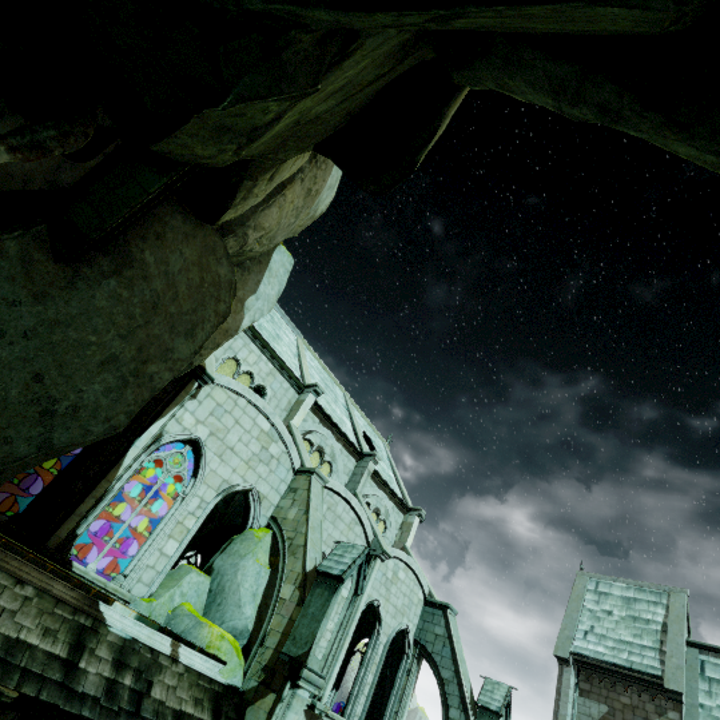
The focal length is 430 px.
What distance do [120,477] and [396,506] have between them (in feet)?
61.1

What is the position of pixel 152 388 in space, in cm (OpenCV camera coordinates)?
(-355, 49, 740)

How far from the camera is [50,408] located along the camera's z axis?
237 inches

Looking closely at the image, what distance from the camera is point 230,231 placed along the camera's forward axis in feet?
29.8

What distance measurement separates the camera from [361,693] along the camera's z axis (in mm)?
18142

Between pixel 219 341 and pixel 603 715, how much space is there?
80.0 ft

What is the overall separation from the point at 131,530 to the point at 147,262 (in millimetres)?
26587

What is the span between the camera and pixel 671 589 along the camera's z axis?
75.6 feet

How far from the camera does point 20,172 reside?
18.1ft

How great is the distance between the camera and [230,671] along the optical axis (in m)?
11.1

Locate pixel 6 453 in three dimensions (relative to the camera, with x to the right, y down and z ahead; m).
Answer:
(-4.78, 1.27, 5.84)

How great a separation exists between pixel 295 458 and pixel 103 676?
9322 mm

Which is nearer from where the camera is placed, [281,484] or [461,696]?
[281,484]

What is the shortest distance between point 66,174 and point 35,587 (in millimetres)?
7723

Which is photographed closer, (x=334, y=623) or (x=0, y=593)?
(x=0, y=593)

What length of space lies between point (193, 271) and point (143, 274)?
1.15 meters

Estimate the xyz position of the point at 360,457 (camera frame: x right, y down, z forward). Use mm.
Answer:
(13, 5814, 25195)

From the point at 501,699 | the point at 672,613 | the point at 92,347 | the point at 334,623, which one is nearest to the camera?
the point at 92,347

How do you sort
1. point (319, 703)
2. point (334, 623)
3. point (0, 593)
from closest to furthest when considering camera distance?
point (0, 593)
point (334, 623)
point (319, 703)

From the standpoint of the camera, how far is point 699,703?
62.2 ft

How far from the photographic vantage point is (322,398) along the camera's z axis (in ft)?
82.8

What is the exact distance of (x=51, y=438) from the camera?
20.3ft

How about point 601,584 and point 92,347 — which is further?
point 601,584
